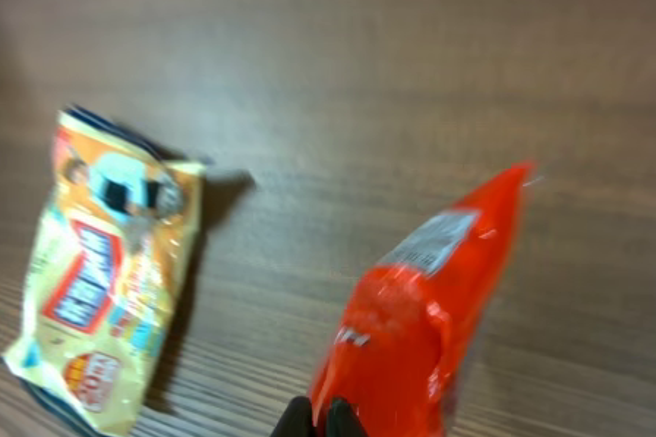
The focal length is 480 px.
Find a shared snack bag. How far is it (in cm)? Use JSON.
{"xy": [120, 217], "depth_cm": 31.1}
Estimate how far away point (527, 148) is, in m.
0.262
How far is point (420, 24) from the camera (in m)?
0.286
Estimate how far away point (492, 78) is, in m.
0.270
